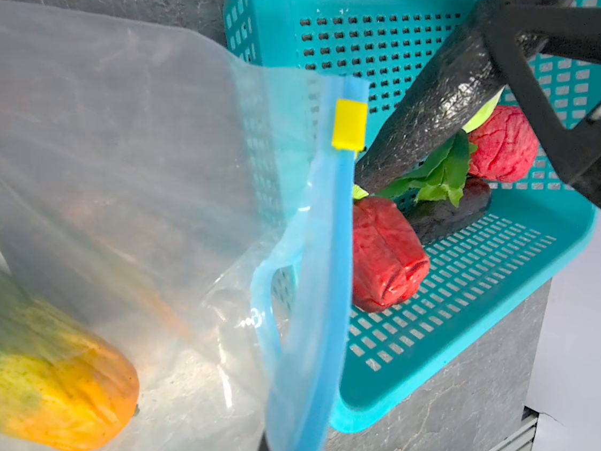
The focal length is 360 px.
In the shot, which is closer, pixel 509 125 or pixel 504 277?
pixel 504 277

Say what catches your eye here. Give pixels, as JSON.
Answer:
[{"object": "yellow slider", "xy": [348, 123]}, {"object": "zip-top bag", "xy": [104, 108]}, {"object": "zipper", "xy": [328, 258]}]

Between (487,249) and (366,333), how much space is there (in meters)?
0.160

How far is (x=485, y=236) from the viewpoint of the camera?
1.170 ft

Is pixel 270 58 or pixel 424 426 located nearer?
pixel 270 58

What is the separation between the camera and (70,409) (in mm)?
154

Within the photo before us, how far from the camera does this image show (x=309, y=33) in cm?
26.0

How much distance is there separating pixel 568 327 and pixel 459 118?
0.602 meters

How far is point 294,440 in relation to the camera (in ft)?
0.246

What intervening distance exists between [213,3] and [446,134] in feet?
0.505

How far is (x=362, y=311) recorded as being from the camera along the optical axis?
10.36 inches

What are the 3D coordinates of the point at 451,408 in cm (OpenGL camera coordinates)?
(19.9, -22.9, -48.5)

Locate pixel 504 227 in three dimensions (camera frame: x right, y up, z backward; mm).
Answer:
(201, -3, -372)

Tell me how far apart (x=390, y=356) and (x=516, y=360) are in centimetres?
47.5

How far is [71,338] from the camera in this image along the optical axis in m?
0.168

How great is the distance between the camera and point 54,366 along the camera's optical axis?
0.512ft

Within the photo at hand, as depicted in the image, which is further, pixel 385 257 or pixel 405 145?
pixel 385 257

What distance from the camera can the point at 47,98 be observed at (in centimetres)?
17.6
